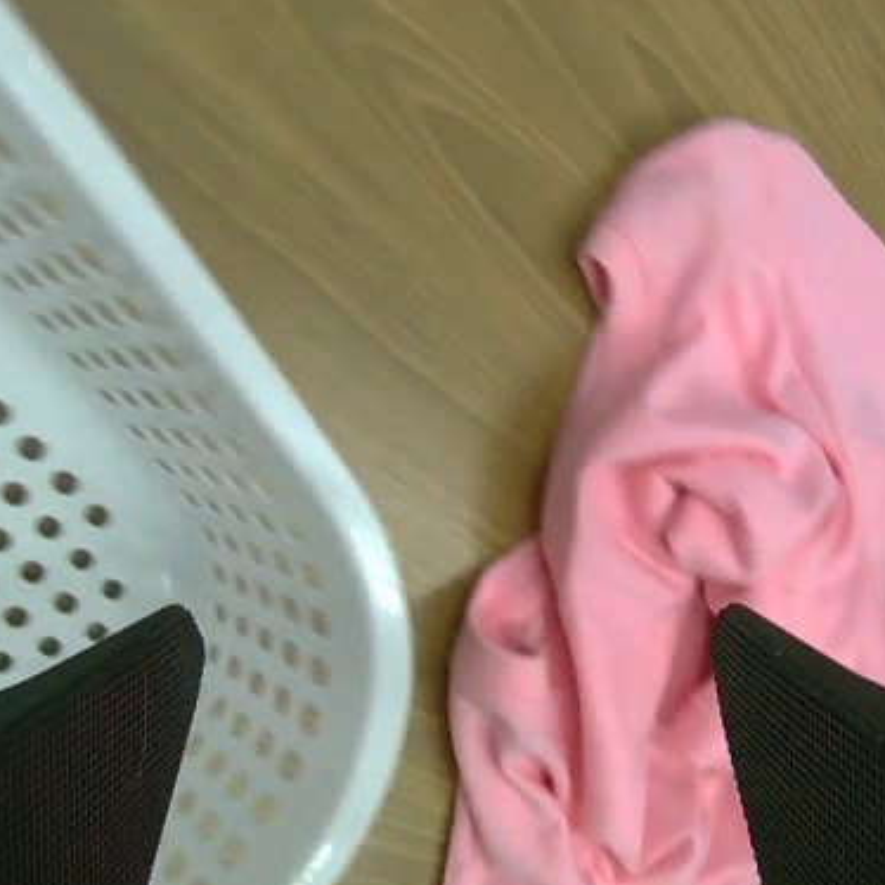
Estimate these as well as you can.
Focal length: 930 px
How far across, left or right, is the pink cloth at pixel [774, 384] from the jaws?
Approximately 12.1 centimeters right.
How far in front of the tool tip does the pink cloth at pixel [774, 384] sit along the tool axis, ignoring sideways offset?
It's 19.4 centimeters.
